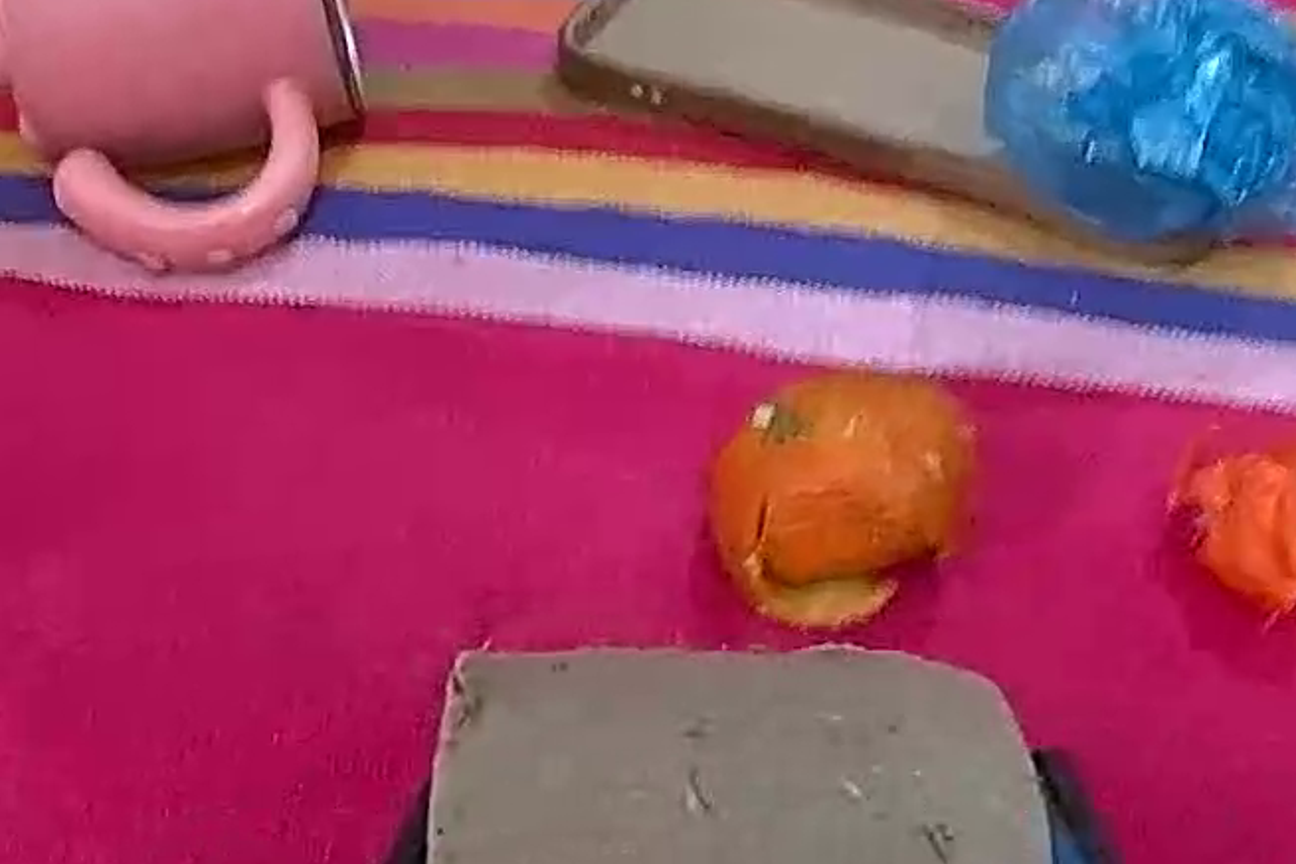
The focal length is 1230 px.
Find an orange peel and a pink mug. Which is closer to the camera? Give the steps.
Orange peel: at (847, 495), depth ≈ 15.8 cm
Pink mug: at (175, 20), depth ≈ 19.1 cm
Compare the depths: 15.8 < 19.1
Closer: orange peel
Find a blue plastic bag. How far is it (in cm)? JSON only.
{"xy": [1164, 99], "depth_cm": 19.8}
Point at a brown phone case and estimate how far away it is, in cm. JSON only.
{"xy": [748, 50], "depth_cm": 26.6}
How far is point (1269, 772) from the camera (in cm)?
15.1
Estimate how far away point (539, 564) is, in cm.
16.4
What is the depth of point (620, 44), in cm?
26.4
